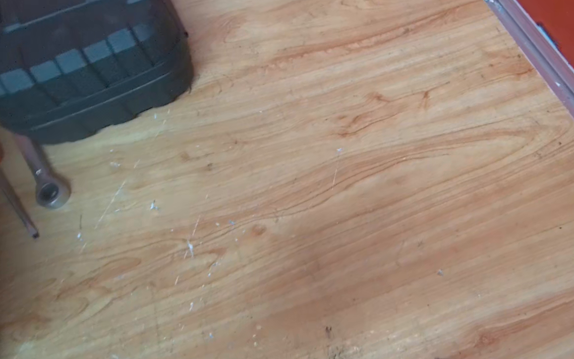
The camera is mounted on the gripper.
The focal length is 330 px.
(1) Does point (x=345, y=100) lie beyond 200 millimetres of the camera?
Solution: Yes.
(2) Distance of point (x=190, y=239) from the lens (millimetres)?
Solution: 244
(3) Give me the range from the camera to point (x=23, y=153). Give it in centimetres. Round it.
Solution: 29
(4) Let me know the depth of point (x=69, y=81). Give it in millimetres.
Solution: 246
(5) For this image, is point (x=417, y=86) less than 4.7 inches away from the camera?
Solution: No.
